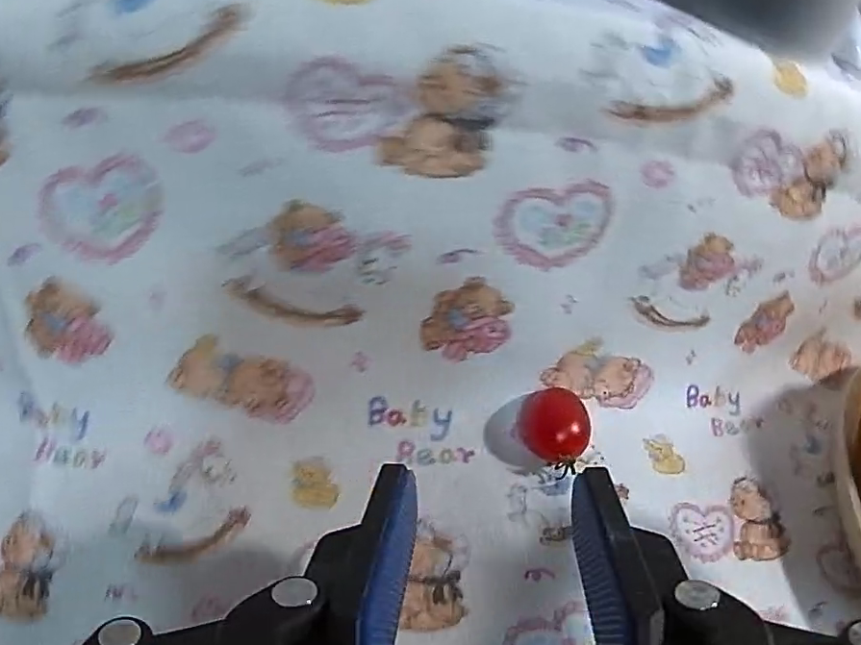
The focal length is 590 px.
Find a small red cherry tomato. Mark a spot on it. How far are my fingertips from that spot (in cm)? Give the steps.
Where the fingertips would meet: at (486, 483), depth ≈ 13.1 cm
Small red cherry tomato: at (551, 423), depth ≈ 20.2 cm
Ahead = object depth − fingertip depth = 20.2 − 13.1 = 7.1 cm
Right of the fingertips ≈ 2.2 cm
Down from the fingertips ≈ -0.2 cm
Straight-line distance = √(ahead² + right² + down²) = √(7.1² + 2.2² + (-0.2)²) = 7.4 cm
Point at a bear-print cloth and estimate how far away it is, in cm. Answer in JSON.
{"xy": [268, 175], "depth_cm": 14.1}
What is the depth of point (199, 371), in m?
0.178
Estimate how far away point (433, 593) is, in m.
0.167
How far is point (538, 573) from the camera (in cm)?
17.8
